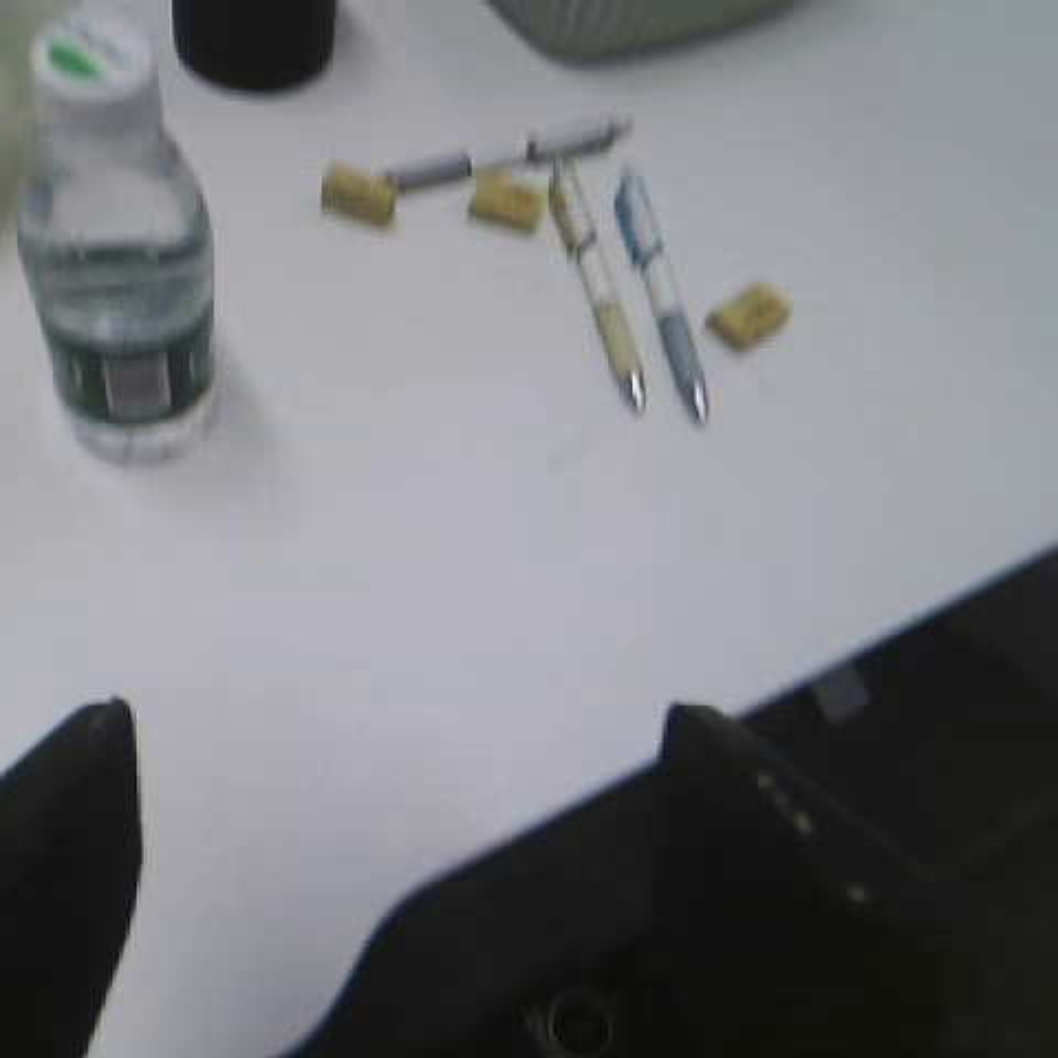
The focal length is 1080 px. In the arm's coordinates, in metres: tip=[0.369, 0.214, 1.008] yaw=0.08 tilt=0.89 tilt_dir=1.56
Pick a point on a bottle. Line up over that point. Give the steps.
Bottle: at (120, 267)
Going straight down, the gripper lands at: (284, 998)
Gap right in the image ≈ -0.063 m
Gap up in the image ≈ 0.181 m
Image right, in the arm's axes = (cos(yaw), sin(yaw)) = (cos(0.08), sin(0.08)) = (0.997, 0.080)
Image up, in the arm's axes = (-sin(yaw), cos(yaw)) = (-0.080, 0.997)
Move = gap right · image right + gap up · image up = -0.063 · (0.997, 0.080) + 0.181 · (-0.080, 0.997) = (-0.077, 0.175) m
Goal = tip + move = (0.369, 0.214) + (-0.077, 0.175) = (0.292, 0.389) m
Length of the move = √((-0.077)² + 0.175²) = 0.191 m
Lined up to begin with (within 0.02 m)? 0.191 ≥ 0.02, so no
